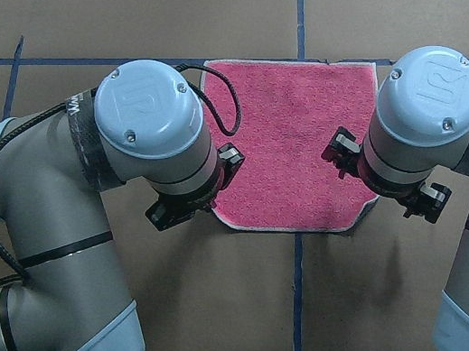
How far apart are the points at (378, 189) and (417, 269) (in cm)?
19.8
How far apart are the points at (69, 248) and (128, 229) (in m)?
0.331
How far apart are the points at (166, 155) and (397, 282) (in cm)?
40.0
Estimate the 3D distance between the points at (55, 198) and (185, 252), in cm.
32.8
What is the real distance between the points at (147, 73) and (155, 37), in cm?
44.1
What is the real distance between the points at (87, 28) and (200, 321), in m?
0.449
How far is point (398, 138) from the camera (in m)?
0.505
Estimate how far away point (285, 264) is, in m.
0.793
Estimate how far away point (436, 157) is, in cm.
51.0
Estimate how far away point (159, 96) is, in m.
0.483
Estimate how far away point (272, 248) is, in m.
0.800
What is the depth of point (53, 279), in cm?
48.5
